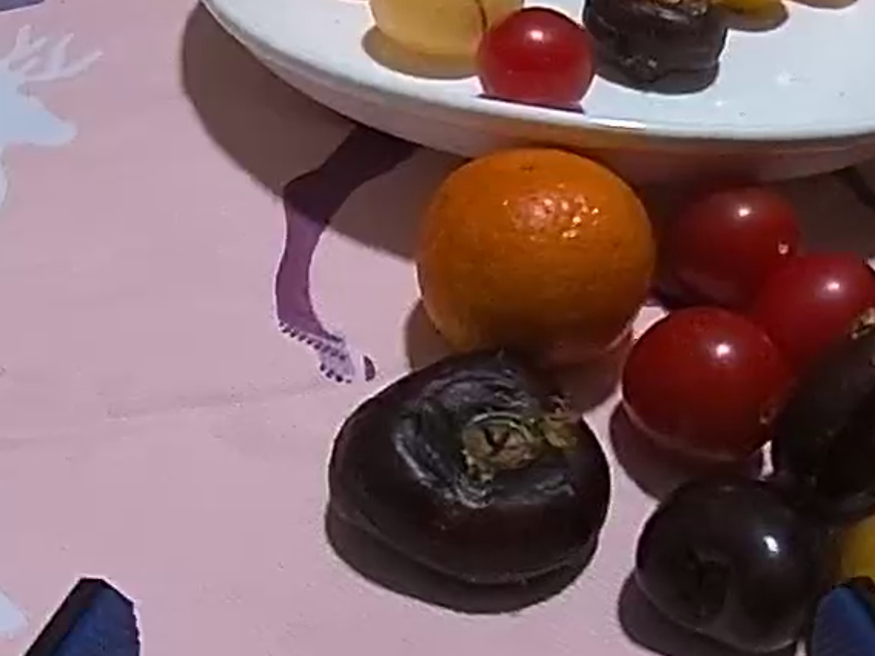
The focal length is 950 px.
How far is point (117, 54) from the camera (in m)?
0.280
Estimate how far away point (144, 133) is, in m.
0.251
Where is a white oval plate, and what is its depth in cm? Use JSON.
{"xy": [858, 53], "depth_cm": 27.9}
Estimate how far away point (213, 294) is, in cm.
20.8
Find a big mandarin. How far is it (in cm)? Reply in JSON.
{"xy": [538, 253], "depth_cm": 17.0}
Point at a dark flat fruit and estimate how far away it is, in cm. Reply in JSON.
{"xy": [469, 468], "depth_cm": 15.6}
